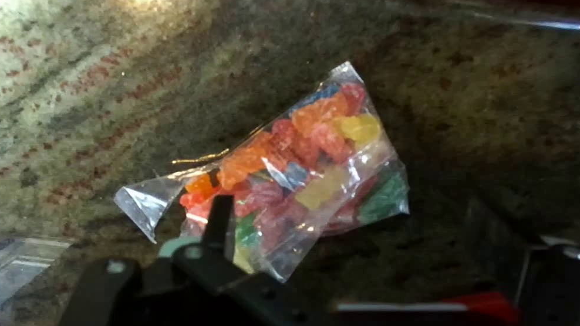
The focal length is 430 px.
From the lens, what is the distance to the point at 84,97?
0.23m

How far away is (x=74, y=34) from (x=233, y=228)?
0.15 metres

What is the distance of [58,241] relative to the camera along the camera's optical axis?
23.9 cm

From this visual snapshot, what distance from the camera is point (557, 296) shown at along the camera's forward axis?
0.308 ft

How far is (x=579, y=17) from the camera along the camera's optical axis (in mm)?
233

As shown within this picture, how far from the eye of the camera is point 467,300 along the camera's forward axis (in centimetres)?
25.3

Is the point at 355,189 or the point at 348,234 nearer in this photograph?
the point at 355,189

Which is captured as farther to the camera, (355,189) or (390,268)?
(390,268)

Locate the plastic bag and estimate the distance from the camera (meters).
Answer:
(319, 210), 0.204 meters

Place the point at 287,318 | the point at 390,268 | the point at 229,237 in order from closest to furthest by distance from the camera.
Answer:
1. the point at 287,318
2. the point at 229,237
3. the point at 390,268

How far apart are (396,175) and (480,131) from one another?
58mm

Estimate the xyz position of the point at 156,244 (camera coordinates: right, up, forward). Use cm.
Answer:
(-7.7, -4.7, 24.3)

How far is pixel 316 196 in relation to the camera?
0.21m

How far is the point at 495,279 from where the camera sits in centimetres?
14.2

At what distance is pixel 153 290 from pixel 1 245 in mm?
185

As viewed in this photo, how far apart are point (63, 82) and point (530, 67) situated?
9.71 inches

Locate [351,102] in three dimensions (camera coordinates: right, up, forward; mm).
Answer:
(31, 30, 217)

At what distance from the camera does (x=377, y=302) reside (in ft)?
0.84
